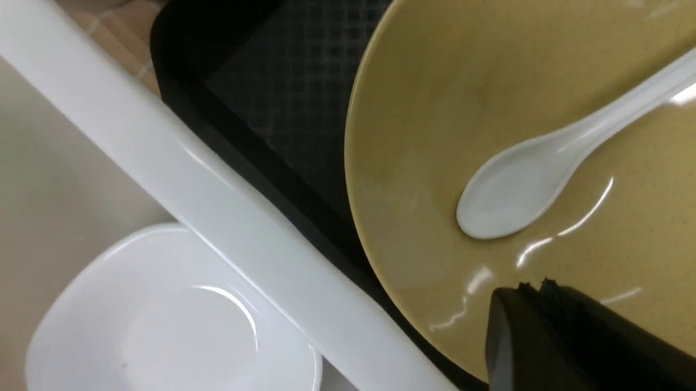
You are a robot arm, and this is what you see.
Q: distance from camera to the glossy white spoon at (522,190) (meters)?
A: about 0.258 m
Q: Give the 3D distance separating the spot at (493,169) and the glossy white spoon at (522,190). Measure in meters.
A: about 0.019 m
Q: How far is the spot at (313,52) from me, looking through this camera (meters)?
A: about 0.285 m
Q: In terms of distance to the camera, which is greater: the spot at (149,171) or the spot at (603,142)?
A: the spot at (603,142)
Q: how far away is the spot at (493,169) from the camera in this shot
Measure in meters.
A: about 0.258 m
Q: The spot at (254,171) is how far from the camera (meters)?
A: about 0.271 m
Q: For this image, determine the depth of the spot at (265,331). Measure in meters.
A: about 0.246 m
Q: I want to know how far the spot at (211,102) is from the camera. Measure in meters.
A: about 0.281 m
